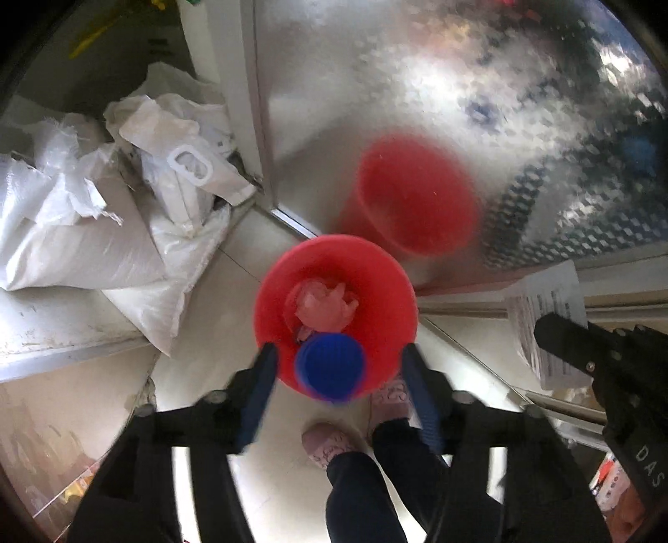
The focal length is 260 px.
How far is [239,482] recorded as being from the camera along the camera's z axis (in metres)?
0.49

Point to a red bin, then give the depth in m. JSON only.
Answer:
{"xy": [388, 287], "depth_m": 0.378}

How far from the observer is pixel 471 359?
1.975 feet

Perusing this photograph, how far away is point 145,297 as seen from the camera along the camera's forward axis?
34.9 cm

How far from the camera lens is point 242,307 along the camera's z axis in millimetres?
532

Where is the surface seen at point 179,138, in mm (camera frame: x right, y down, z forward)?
(-188, -175, 238)

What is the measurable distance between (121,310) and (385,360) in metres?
0.45

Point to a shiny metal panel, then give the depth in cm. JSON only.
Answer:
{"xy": [459, 105], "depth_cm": 10.2}

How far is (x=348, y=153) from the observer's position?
20.4 centimetres

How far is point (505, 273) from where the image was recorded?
0.20 meters

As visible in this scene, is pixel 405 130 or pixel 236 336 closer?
pixel 405 130

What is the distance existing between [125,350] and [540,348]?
464mm

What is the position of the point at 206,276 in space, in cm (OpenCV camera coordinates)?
(-28.3, -1.0, 52.4)

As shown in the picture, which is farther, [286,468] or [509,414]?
[286,468]

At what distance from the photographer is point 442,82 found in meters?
0.09

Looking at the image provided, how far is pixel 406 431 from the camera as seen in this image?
18.27 inches

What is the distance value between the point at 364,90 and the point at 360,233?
0.763 feet

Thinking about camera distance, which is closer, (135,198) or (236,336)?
(135,198)

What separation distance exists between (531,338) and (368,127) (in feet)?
0.55

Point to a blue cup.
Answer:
[329, 366]
